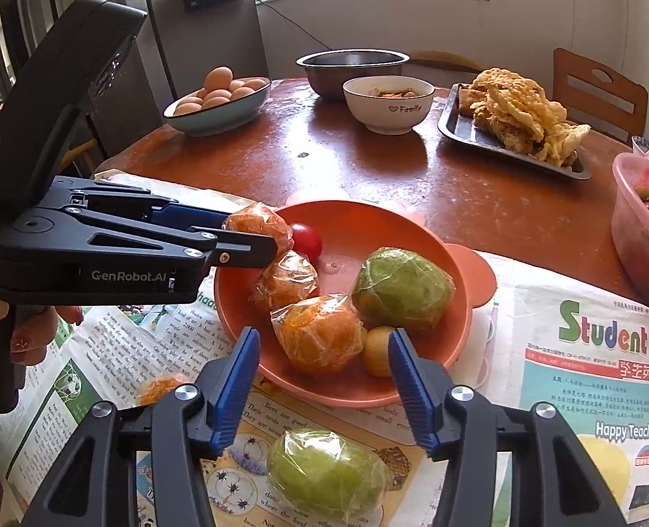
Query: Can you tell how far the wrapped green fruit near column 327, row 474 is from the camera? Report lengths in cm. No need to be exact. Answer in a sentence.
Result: The wrapped green fruit near column 327, row 474 has a depth from the camera of 9 cm.
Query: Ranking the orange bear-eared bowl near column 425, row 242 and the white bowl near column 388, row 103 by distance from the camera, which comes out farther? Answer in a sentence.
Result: Ranking the orange bear-eared bowl near column 425, row 242 and the white bowl near column 388, row 103 by depth, the farther comes out as the white bowl.
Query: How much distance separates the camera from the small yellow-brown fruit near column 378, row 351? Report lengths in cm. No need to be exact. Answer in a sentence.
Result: In camera coordinates, the small yellow-brown fruit near column 378, row 351 has a depth of 14 cm.
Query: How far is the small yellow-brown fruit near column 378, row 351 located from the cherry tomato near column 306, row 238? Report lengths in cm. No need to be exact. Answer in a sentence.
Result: From the small yellow-brown fruit near column 378, row 351 to the cherry tomato near column 306, row 238 it is 9 cm.
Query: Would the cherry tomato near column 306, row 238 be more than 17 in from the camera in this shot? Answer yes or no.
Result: No
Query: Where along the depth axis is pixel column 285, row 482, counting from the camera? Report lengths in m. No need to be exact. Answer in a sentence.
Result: Pixel column 285, row 482 is at a depth of 0.09 m.
